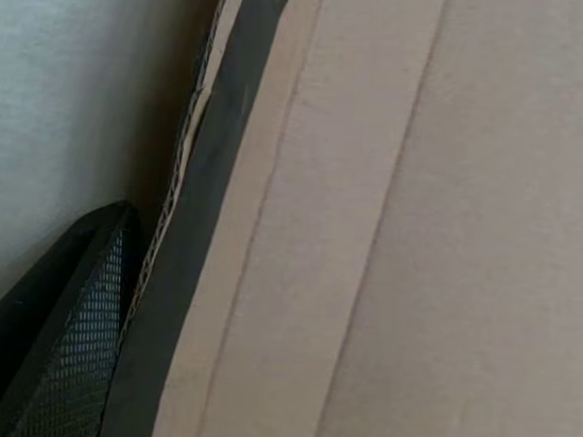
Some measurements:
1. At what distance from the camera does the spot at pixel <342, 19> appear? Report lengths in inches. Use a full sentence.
Along the camera's viewing axis, the spot at pixel <342, 19> is 5.8 inches out.
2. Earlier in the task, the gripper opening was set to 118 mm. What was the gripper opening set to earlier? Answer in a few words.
118 mm
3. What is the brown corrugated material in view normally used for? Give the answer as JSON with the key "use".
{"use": "making boxes and packaging"}
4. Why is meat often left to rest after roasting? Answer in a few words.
So it keeps its juices
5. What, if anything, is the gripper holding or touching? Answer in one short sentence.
Its visible finger is right beside the edge of the cardboard, but it isn't clear whether it is touching or holding it.
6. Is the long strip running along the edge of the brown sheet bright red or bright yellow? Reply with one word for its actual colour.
Black
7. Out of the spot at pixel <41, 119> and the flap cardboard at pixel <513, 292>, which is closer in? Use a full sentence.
Of the spot at pixel <41, 119> and the flap cardboard at pixel <513, 292>, nearest the camera position is the spot at pixel <41, 119>.
